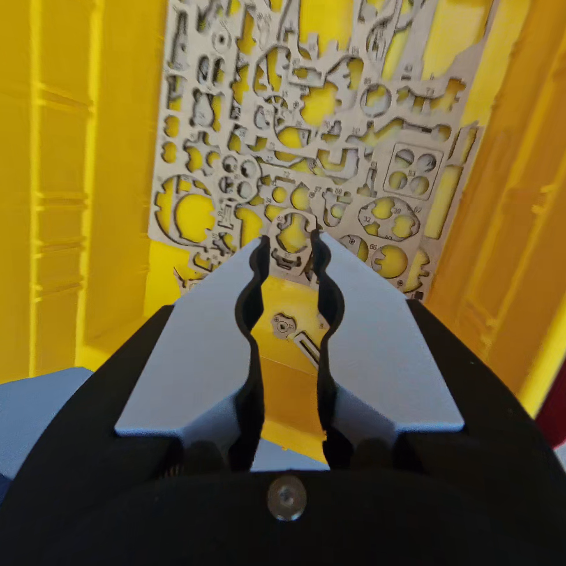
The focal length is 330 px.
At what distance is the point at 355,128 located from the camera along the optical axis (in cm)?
16.7

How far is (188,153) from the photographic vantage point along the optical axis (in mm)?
198

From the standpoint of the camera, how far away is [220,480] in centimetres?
5.4

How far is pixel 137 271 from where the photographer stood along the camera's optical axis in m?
0.226

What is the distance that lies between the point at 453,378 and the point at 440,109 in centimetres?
14.0

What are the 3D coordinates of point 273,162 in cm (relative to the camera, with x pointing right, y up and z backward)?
(-0.5, 6.9, -18.7)

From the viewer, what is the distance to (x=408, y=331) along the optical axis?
8.5 cm

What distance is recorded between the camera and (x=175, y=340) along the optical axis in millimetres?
85

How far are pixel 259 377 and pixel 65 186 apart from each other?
5.84 inches

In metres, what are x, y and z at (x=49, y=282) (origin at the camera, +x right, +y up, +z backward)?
(-0.119, 0.001, -0.174)

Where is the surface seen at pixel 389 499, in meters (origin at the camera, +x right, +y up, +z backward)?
(0.016, -0.032, -0.051)

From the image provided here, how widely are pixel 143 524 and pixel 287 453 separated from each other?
8.40 inches

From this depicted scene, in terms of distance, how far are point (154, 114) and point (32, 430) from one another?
301 millimetres

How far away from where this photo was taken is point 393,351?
80 millimetres

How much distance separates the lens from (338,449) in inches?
6.72

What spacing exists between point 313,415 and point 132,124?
19.3 centimetres

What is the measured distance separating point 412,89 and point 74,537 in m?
0.190

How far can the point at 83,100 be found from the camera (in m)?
0.158
